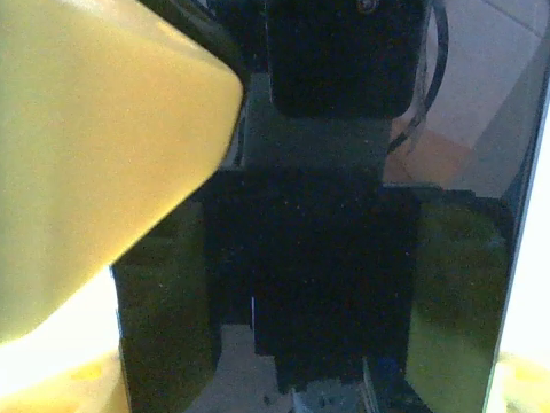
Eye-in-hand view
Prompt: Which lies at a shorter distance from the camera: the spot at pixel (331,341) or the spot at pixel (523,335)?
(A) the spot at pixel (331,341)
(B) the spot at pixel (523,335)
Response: A

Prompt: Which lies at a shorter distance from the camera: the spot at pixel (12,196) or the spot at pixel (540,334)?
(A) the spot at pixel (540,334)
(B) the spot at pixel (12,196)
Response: B

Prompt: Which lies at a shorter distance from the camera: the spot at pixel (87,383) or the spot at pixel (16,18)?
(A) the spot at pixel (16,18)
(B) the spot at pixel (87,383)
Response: A

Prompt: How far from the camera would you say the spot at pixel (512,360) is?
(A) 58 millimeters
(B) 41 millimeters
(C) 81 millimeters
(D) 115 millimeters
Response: C

